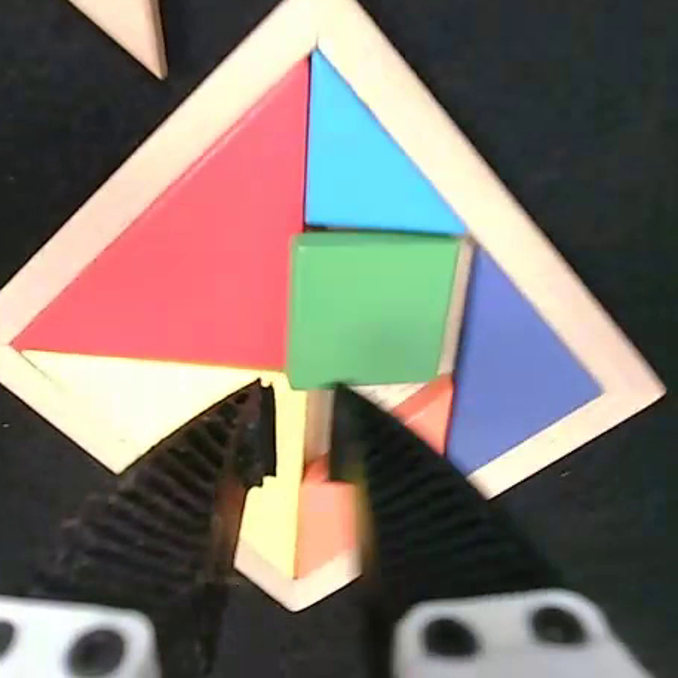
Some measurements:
I need the width of the green square at pixel (371, 307). In inches, please. Digits only.
1.6
